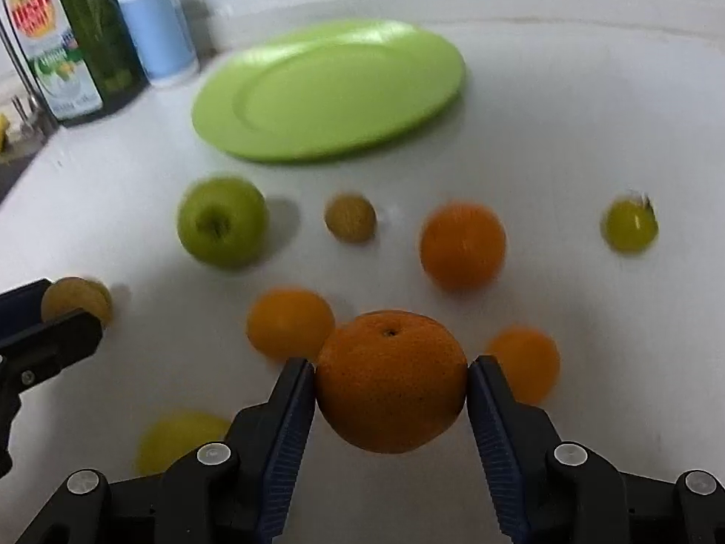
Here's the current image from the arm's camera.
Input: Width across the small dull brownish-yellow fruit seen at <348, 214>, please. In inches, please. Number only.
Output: 1.1
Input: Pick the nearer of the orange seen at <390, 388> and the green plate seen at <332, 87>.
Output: orange
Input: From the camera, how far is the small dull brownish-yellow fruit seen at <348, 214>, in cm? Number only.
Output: 23.4
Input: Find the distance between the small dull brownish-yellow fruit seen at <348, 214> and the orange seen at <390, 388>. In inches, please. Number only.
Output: 5.4
